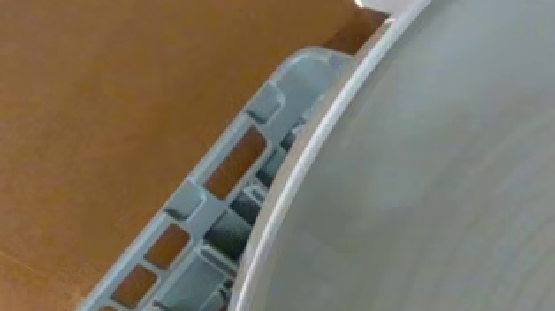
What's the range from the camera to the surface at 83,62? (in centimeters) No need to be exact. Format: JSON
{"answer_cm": 49}
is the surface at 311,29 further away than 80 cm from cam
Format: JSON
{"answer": false}
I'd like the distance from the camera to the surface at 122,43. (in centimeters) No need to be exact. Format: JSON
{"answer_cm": 50}
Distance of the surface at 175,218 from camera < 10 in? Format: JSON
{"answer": false}
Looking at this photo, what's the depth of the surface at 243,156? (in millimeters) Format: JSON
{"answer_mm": 445}
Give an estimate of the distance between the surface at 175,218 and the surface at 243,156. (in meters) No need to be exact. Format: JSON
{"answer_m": 0.07}
